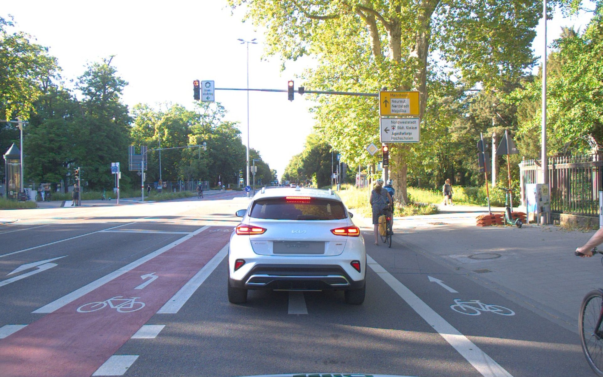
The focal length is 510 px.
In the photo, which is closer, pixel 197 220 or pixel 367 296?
pixel 367 296

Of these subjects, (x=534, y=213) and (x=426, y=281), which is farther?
(x=534, y=213)

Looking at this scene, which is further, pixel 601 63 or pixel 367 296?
pixel 601 63

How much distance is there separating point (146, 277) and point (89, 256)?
3147 millimetres

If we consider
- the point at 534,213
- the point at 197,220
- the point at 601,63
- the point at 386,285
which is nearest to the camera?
the point at 386,285

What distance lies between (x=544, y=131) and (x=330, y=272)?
12.9 m

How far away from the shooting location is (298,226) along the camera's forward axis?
6.11 m

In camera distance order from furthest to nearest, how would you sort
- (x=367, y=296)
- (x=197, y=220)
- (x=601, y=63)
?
(x=197, y=220), (x=601, y=63), (x=367, y=296)

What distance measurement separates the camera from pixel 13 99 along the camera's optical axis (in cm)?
2123

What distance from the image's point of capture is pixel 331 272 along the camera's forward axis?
19.9 feet

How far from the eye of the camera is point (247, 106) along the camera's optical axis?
157 ft

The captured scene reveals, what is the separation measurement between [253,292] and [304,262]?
0.70 m

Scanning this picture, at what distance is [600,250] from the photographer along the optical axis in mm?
3876

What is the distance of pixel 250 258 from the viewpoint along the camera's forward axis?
6107 millimetres

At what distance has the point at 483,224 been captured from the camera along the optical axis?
1704cm

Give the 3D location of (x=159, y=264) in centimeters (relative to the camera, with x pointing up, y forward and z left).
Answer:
(-145, 984, 285)

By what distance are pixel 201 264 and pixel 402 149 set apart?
17657 millimetres

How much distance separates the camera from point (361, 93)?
26211mm

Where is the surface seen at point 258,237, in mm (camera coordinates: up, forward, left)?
(-594, 6104, 580)

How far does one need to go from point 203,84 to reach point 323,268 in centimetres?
1797

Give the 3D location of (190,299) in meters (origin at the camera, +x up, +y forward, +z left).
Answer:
(-1.46, 6.83, 1.57)

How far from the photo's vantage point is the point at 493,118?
74.2m

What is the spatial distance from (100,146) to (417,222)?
5077 cm
